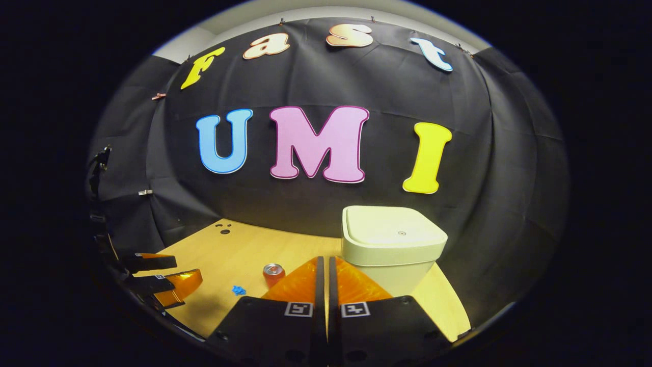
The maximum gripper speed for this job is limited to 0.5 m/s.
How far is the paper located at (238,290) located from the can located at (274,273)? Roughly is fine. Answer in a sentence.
As the crow flies, the paper located at (238,290) to the can located at (274,273) is 17 cm.

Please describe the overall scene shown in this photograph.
A circular fisheye view shows a light wooden tabletop in front of a black fabric backdrop decorated with large colorful letters. Several objects rest on the table, including a pale lidded bin, a red can and a small blue item. Gripper fingers with orange parts and black-and-white markers extend into the view from below.

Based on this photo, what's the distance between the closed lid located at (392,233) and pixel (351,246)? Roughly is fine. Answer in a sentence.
Between the closed lid located at (392,233) and pixel (351,246), the distance is 8 cm.

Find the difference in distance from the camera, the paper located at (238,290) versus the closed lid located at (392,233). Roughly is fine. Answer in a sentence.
Behind the closed lid located at (392,233), at a greater camera distance, sits the paper located at (238,290), by 9 cm.

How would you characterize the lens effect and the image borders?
The image has strong fisheye distortion and is surrounded by dark black borders.

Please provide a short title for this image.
Fisheye gripper view of a tabletop

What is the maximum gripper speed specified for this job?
0.5 m/s

